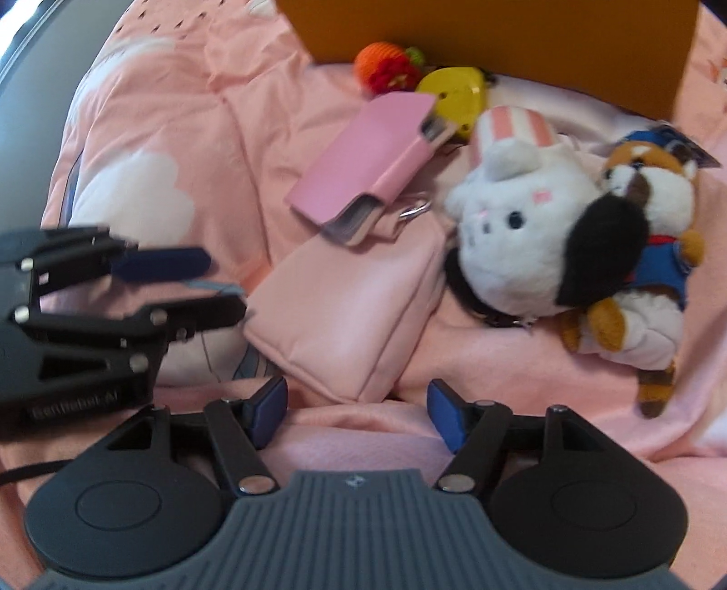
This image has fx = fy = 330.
> What depth would a depth sensor at the camera report for the spot at pixel x=458, y=277, in cm?
16.5 cm
> What's nearer the camera in this picture, the spot at pixel x=229, y=166 or the spot at pixel x=520, y=193?
the spot at pixel x=520, y=193
> Judging from the image, how far is the spot at pixel x=295, y=275 from the spot at pixel x=458, y=277, in cm?
8.6 cm
> The spot at pixel x=536, y=343 — depth, in cm?
14.2 cm
> What's the z-distance of the spot at pixel x=295, y=275 from the camera, in cm?
18.4 cm
> Of the spot at pixel x=360, y=224 and the spot at pixel x=439, y=420, which lies nearer to the camera?
the spot at pixel x=439, y=420
> Distance of the spot at pixel x=229, y=166 relative to the spot at pixel x=360, y=224, in cm?
12.0 cm
